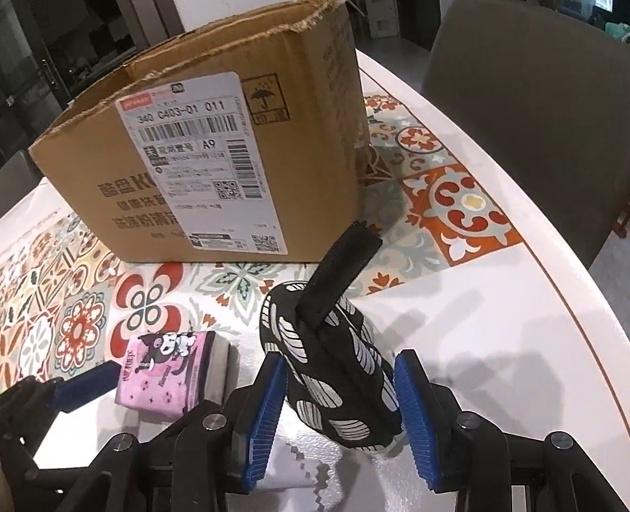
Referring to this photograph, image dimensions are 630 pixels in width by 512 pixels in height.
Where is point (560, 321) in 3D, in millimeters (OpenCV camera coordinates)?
(146, 38, 152)

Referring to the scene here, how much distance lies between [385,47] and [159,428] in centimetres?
335.9

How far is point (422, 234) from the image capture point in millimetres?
217

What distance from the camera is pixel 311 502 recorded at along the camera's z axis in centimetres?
12.7

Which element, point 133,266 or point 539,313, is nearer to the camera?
point 539,313

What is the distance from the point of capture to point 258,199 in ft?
0.578

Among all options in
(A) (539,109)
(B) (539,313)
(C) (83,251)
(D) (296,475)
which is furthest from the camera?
(C) (83,251)

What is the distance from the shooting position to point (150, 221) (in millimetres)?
210

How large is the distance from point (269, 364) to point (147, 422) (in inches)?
5.39

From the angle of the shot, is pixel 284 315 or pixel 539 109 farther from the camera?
pixel 539 109

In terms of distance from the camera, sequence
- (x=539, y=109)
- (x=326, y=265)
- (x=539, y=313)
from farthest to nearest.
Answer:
1. (x=539, y=109)
2. (x=539, y=313)
3. (x=326, y=265)

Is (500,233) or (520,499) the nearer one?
(520,499)

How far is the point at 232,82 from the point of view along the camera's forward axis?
0.391 feet

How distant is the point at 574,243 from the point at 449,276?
0.157 meters

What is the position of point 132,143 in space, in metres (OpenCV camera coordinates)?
(-0.101, -0.063, 0.152)

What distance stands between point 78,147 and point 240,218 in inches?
4.71

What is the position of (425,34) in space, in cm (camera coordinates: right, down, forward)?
(96.2, -207.0, 236.7)

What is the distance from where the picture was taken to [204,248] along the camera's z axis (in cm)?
22.7

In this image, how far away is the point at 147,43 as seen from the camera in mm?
1226

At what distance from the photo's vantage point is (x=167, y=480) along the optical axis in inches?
2.50

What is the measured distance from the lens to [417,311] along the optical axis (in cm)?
18.3

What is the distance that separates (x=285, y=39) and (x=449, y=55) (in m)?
0.398

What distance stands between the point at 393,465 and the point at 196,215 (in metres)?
0.182
